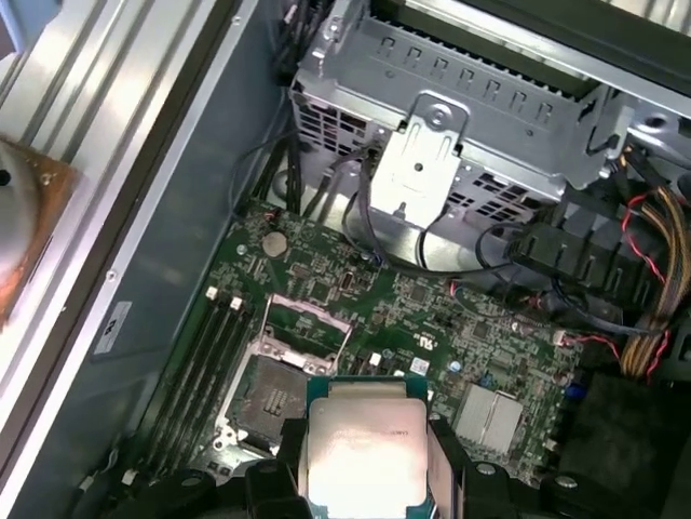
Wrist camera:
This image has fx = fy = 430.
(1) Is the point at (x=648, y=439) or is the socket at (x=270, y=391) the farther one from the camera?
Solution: socket at (x=270, y=391)
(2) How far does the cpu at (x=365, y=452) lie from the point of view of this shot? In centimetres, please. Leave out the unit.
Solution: 15.2
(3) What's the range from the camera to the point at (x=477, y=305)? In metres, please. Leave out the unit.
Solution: 0.349
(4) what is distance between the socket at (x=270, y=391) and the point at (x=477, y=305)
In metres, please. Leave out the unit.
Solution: 0.180
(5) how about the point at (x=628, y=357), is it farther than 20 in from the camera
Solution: No
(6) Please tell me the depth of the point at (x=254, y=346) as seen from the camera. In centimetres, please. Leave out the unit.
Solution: 33.8
